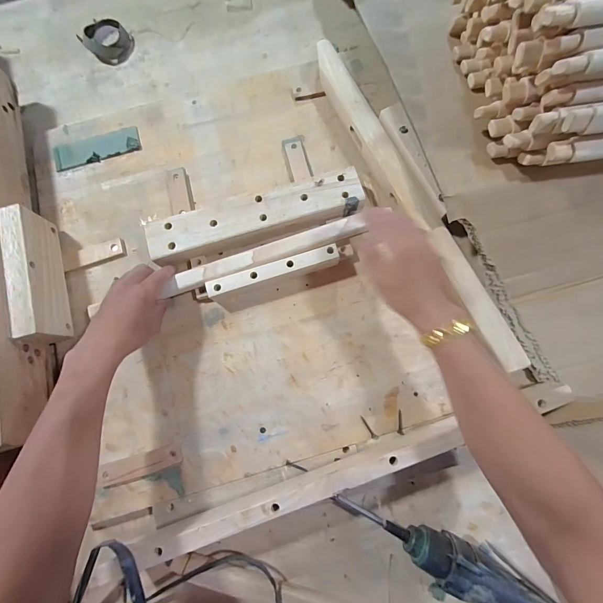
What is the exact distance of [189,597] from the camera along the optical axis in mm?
396

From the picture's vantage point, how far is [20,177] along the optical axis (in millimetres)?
472

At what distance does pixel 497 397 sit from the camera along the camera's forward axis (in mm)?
293

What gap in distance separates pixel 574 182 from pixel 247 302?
0.458m

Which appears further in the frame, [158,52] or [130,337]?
[158,52]

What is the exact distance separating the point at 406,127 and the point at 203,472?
54.1cm

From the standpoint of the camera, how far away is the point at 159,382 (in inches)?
16.91

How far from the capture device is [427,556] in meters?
0.356

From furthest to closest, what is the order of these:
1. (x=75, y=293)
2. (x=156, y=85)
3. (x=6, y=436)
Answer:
1. (x=156, y=85)
2. (x=75, y=293)
3. (x=6, y=436)

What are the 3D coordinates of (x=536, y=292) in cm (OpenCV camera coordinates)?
(33.5, -1.3, 45.2)

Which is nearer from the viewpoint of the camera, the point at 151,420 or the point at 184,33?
the point at 151,420

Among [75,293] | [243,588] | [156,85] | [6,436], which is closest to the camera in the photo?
[6,436]

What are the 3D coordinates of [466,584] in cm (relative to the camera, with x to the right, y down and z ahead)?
(18.0, 31.0, 34.9)

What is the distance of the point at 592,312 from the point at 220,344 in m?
0.495

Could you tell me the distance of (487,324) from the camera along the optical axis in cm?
39.5

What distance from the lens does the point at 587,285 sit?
0.415 meters

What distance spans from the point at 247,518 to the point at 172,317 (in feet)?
0.881

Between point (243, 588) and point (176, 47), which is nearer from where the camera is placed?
point (243, 588)

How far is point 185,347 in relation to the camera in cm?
44.0

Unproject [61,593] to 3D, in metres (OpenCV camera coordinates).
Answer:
(-0.184, 0.224, 0.246)

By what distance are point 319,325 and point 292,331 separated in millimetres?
38

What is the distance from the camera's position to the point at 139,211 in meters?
0.483

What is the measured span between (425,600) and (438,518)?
0.090m
